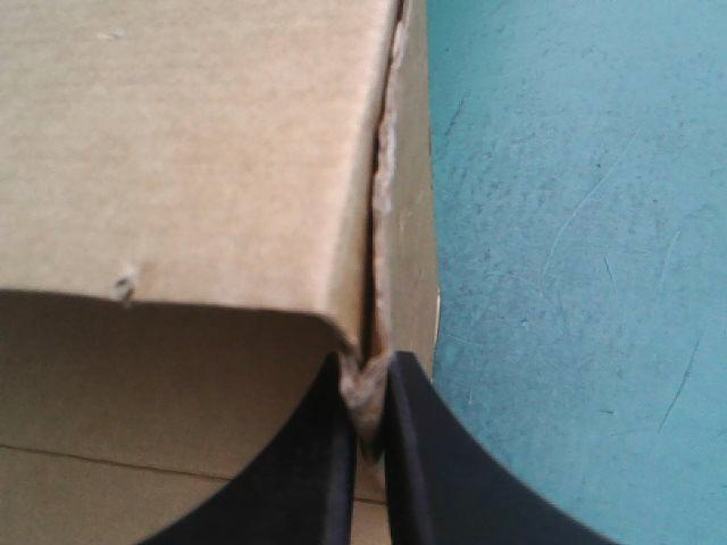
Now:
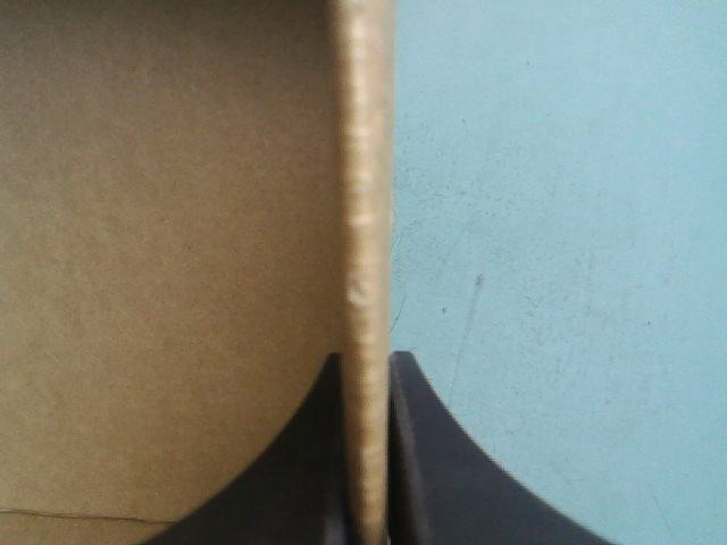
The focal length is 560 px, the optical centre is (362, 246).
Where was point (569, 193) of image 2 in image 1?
out of view
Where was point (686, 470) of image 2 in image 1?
out of view
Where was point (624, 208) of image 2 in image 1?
out of view
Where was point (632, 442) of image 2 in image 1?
out of view
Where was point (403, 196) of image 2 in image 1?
[680, 166]
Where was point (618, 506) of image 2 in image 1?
out of view
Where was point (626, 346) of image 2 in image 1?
out of view
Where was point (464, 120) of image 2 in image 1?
out of view
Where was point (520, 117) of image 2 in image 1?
out of view
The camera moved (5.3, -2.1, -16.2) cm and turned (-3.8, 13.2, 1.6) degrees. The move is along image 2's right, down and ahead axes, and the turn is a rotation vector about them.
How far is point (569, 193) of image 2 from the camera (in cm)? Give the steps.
In image 1: out of view, so can't triangulate
Depth by eye ≈ 47.0 cm
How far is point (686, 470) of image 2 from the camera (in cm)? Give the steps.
In image 1: out of view, so can't triangulate
Depth by eye ≈ 39.8 cm
